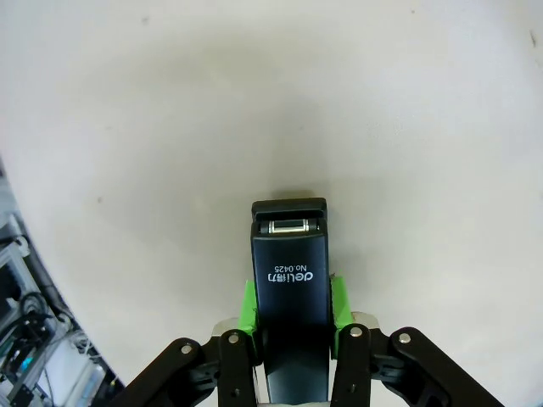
From where this photo was taken, how far away is the point at x=335, y=305?
Answer:
About 4.7 inches.
From where this photo was taken, how far away is the black stapler at x=288, y=253?
Answer:
About 4.3 inches.
From where this photo was taken, how far away is the point at x=493, y=26?
Answer:
About 4.1 inches.
From where this photo was taken, how far away is the point at x=222, y=135?
Answer:
About 5.4 inches.
From where this photo was taken, how far away is the point at x=244, y=25?
Answer:
About 4.6 inches.
From where this photo was taken, how far away is the point at x=70, y=228?
Answer:
About 6.4 inches.
Compute the depth of the point at x=11, y=125 in camera coordinates.
Answer:
About 5.4 inches.
Depth reading at the point at x=149, y=20?
Answer:
About 4.5 inches.
